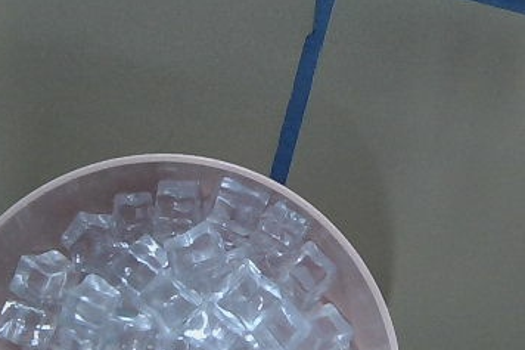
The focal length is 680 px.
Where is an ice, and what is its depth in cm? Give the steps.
Position in the image: (24, 324)
Edge pixels: (0, 317), (52, 334)
Span in the image = sqrt((52 - 0)**2 + (334 - 317)**2) = 55 px
Actual span ~ 2.6 cm
Depth = focal length * actual span / span in the image = 680 * 2.6 / 55 = 32.1 cm
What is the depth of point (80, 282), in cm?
33.7
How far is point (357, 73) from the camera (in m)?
0.38
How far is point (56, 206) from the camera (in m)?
0.31
